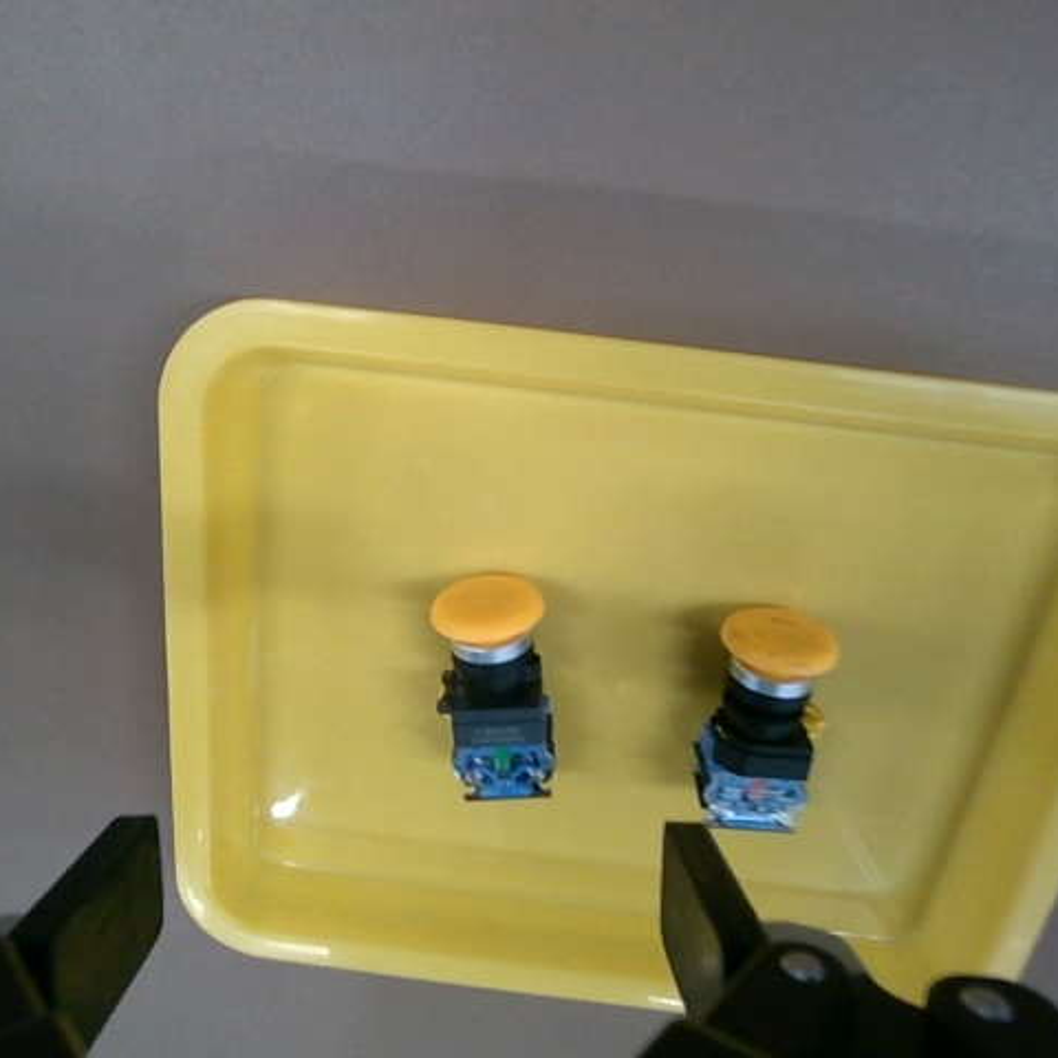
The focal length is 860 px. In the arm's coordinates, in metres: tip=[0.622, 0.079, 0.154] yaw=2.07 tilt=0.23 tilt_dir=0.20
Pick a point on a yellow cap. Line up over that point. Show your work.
Yellow cap: pixel (483, 611)
Spot straight below the gripper: (472, 552)
Offset right in the image: about 0.005 m
Offset up in the image: about -0.014 m
Image right, in the arm's axes = (cos(yaw), sin(yaw)) = (cos(2.07), sin(2.07)) = (-0.479, 0.878)
Image up, in the arm's axes = (-sin(yaw), cos(yaw)) = (-0.878, -0.479)
Move = offset right * image right + offset up * image up = 0.005 * (-0.479, 0.878) + (-0.014) * (-0.878, -0.479) = (0.010, 0.011) m
Target = tip + move = (0.622, 0.079) + (0.010, 0.011) = (0.632, 0.090) m
Distance to move = sqrt(0.010^2 + 0.011^2) = 0.015 m
Lined up to begin with (within 0.02 m)? 0.015 < 0.02, so yes
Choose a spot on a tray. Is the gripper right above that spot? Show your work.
Tray: pixel (979, 534)
Spot straight below the gripper: (472, 552)
Offset right in the image: about 0.177 m
Offset up in the image: about 0.009 m
Image right, in the arm's axes = (cos(yaw), sin(yaw)) = (cos(2.07), sin(2.07)) = (-0.479, 0.878)
Image up, in the arm's axes = (-sin(yaw), cos(yaw)) = (-0.878, -0.479)
Move = offset right * image right + offset up * image up = 0.177 * (-0.479, 0.878) + 0.009 * (-0.878, -0.479) = (-0.093, 0.151) m
Target = tip + move = (0.622, 0.079) + (-0.093, 0.151) = (0.529, 0.230) m
Distance to move = sqrt((-0.093)^2 + 0.151^2) = 0.177 m
Lined up (within 0.02 m)? 0.177 >= 0.02, so no
